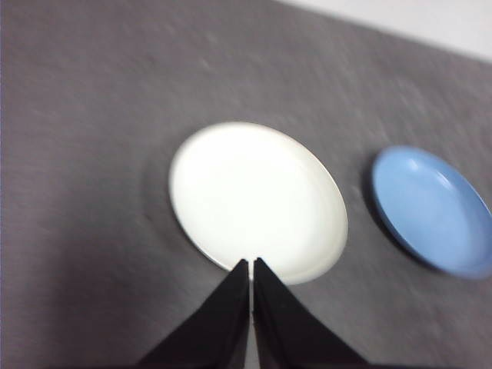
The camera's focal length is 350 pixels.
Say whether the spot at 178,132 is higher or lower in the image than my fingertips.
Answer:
higher
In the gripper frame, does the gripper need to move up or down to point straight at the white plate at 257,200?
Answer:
down
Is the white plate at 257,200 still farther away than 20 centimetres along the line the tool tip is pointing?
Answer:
yes
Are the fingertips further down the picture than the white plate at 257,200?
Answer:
yes
